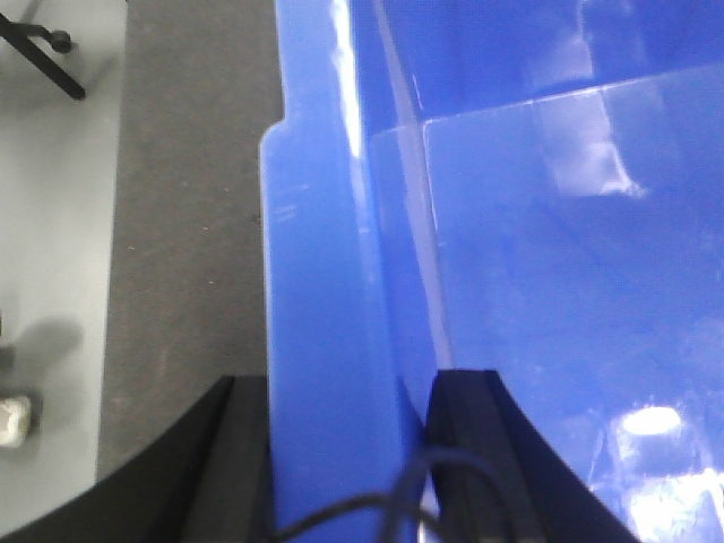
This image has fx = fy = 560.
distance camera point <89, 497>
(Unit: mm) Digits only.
70
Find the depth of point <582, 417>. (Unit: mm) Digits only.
249
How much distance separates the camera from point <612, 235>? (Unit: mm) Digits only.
274
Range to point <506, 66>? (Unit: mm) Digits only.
274
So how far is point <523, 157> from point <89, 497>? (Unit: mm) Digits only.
267
